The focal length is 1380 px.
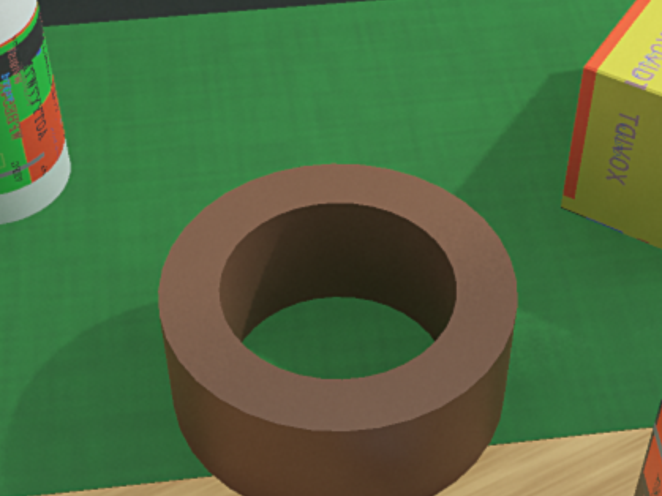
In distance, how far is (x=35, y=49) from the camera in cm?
49.4

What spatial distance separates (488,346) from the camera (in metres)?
0.423

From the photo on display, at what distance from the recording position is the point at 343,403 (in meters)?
0.408

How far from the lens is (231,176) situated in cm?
54.6

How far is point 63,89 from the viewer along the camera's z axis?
22.98 inches
